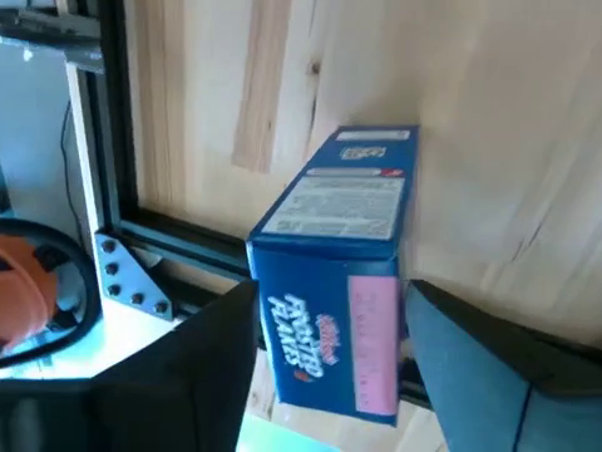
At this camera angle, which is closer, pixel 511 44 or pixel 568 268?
pixel 511 44

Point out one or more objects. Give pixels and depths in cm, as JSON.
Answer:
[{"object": "upright blue box", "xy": [336, 271], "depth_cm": 11.1}]

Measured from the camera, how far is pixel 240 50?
0.21 meters

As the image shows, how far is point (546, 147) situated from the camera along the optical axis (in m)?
0.19

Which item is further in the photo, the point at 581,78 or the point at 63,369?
the point at 63,369

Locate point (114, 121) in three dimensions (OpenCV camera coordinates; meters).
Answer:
(-0.112, -0.063, 0.243)

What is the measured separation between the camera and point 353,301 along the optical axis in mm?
113

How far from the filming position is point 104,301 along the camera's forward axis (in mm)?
344

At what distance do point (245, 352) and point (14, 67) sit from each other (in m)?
1.66

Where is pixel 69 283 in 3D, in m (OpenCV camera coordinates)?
(-0.996, 0.246, 1.738)

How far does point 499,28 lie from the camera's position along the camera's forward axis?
174 mm

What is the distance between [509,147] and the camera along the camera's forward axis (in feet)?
0.64

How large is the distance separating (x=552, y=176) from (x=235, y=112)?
16.8 cm

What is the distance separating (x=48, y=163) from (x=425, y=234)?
1.62 metres

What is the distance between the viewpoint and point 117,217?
27.4 cm

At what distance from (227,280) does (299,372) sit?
168mm

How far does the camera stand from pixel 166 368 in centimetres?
5.9

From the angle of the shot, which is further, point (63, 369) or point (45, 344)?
point (63, 369)
